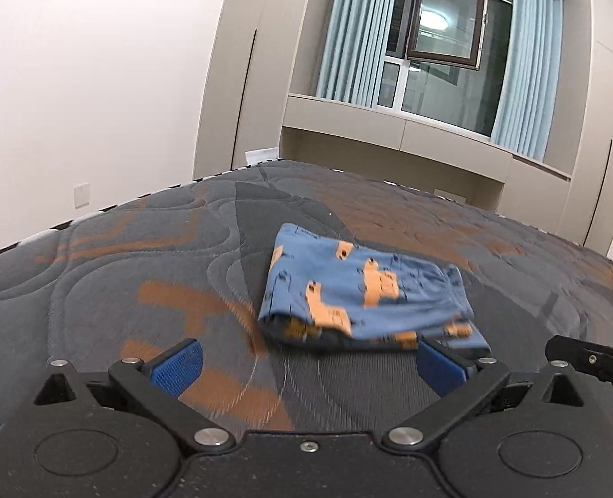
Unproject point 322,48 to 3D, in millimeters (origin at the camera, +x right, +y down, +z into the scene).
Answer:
(108, -1420, 2038)

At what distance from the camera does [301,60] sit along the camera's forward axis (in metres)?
1.818

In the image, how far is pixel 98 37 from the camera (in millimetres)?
968

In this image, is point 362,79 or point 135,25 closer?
point 135,25

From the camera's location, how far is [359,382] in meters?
0.236

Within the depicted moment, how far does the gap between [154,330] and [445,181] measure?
2.240 meters

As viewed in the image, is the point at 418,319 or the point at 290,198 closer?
the point at 418,319

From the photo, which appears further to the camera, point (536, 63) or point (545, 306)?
point (536, 63)

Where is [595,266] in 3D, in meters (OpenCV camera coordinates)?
(1.088, 0.052, 0.894)

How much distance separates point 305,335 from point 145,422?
0.210m

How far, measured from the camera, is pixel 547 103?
1.786m

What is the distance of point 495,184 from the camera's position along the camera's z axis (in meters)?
1.791

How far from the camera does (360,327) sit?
0.921 feet

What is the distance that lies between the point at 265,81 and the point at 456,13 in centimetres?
174.5

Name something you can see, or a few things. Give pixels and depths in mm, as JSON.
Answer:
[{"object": "grey-and-orange quilted mattress", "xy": [129, 275], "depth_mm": 299}]

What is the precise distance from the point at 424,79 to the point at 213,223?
243.0 centimetres

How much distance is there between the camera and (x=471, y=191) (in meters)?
2.101

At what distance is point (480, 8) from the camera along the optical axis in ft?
5.233
